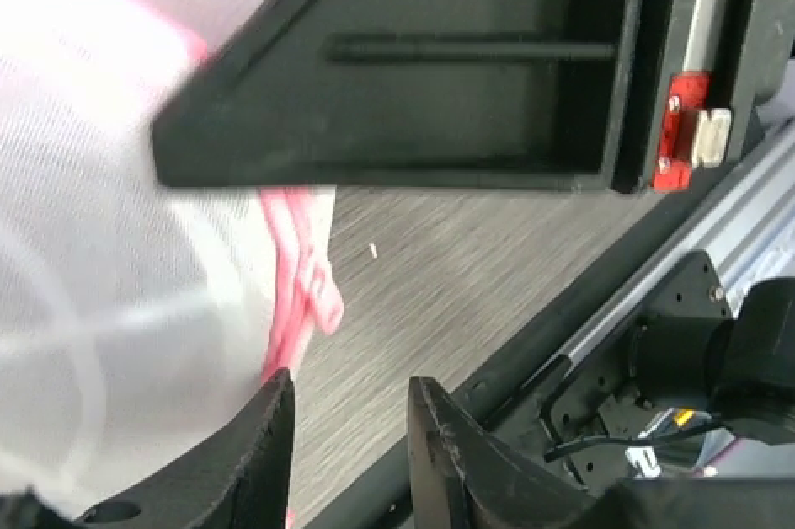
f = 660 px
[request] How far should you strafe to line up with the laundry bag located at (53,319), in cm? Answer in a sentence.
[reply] Centering the tool tip on the laundry bag calls for a sideways translation of 5.4 centimetres left.
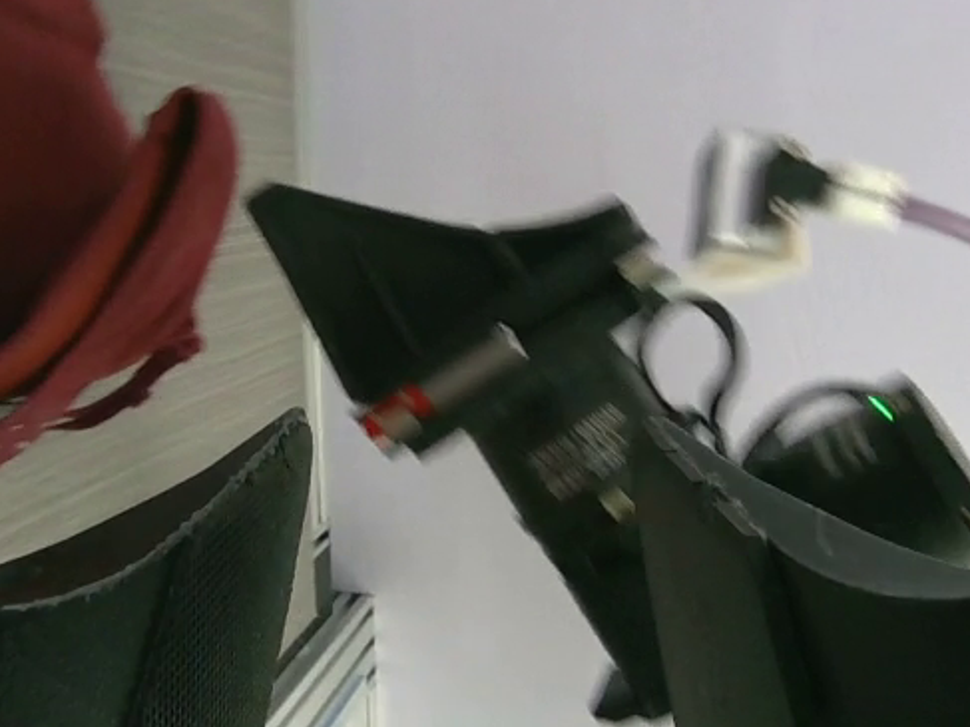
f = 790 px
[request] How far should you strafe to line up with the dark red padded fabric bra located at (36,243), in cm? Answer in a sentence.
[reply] Centering the tool tip on the dark red padded fabric bra calls for a sideways translation of 17.9 centimetres left.
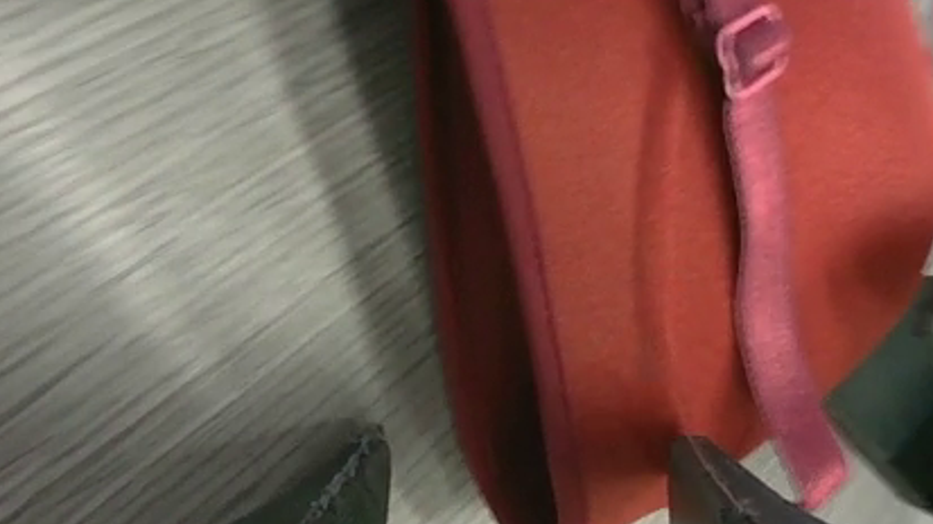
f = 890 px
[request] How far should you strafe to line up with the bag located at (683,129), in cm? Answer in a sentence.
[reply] Centering the tool tip on the bag located at (683,129) calls for a sideways translation of 2.3 centimetres right.
